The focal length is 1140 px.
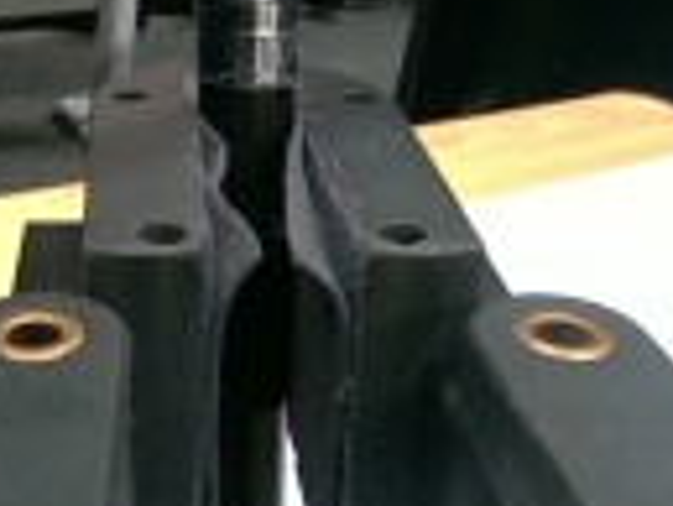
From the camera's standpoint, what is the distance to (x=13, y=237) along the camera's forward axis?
16.28 inches

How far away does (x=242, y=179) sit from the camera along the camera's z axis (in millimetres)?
109

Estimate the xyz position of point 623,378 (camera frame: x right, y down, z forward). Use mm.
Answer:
(17, 8, 75)

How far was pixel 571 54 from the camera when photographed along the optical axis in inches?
56.92

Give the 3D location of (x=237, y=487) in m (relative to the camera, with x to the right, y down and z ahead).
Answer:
(-0.009, 0.021, 0.102)

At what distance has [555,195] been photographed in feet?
1.665

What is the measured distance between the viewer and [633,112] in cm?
65.5

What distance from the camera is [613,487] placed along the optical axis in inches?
2.54

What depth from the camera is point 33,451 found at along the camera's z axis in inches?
2.50

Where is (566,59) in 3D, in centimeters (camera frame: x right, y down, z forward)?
(27.4, -23.9, 144.6)

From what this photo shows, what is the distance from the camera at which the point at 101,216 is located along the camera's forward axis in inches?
3.32

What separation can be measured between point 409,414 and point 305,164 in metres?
0.027

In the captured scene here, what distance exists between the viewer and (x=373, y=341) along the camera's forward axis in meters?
0.082
